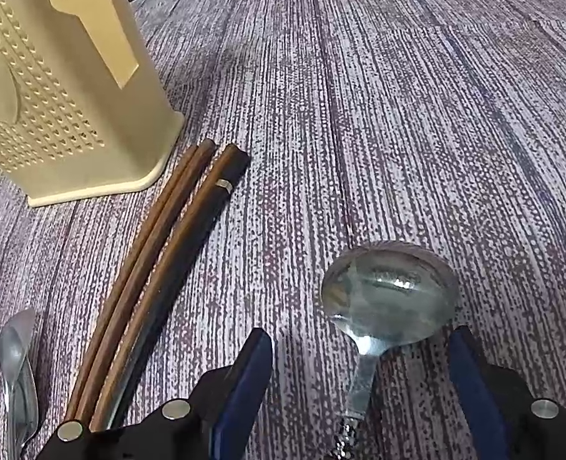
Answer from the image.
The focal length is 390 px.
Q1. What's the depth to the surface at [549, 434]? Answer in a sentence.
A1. The z-distance from the camera to the surface at [549, 434] is 5.5 cm.

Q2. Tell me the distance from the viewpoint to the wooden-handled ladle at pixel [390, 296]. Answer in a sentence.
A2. The wooden-handled ladle at pixel [390, 296] has a depth from the camera of 12.3 cm.

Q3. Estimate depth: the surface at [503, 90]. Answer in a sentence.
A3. The depth of the surface at [503, 90] is 17.7 cm.

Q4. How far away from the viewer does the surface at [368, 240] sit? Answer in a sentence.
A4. The z-distance from the camera to the surface at [368, 240] is 14.8 cm.

